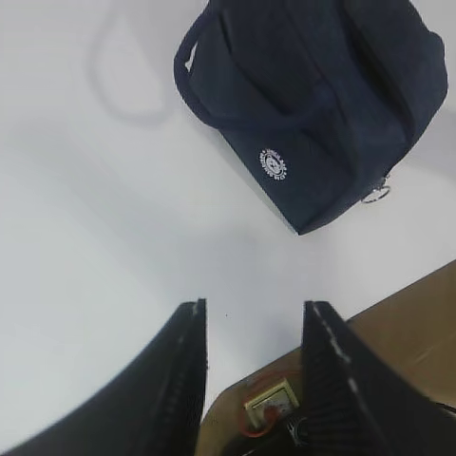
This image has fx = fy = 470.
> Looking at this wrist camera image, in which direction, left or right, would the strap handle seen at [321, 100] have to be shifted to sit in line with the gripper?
left
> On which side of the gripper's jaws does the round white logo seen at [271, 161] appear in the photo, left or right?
right
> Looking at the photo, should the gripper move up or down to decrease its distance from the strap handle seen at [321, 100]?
up
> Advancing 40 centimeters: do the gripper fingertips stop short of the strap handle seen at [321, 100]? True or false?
false
